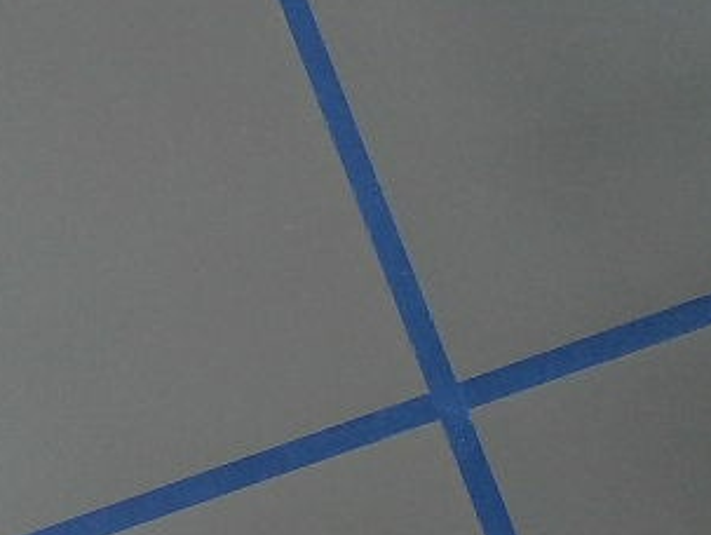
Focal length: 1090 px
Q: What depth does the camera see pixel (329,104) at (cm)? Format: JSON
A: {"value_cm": 41.4}
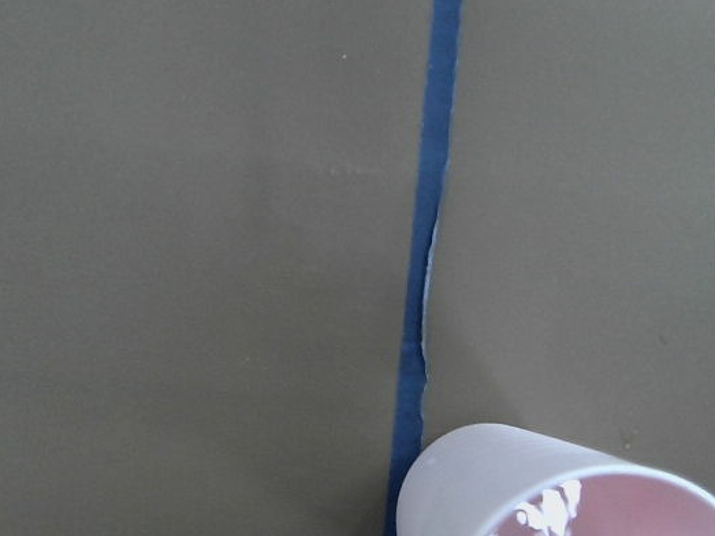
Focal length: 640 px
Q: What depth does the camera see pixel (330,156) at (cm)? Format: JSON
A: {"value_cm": 20.8}
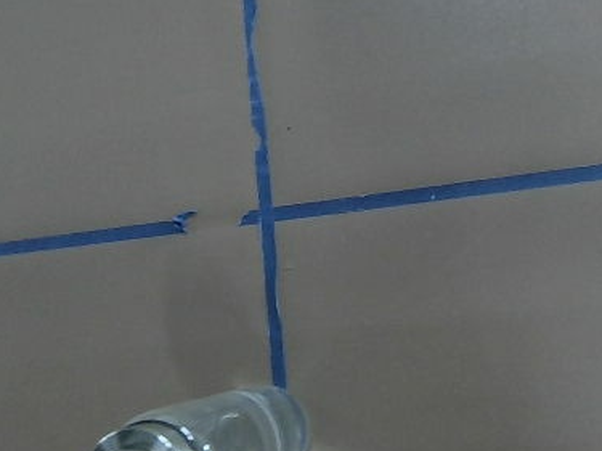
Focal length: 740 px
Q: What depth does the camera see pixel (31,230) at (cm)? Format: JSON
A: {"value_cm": 56.5}
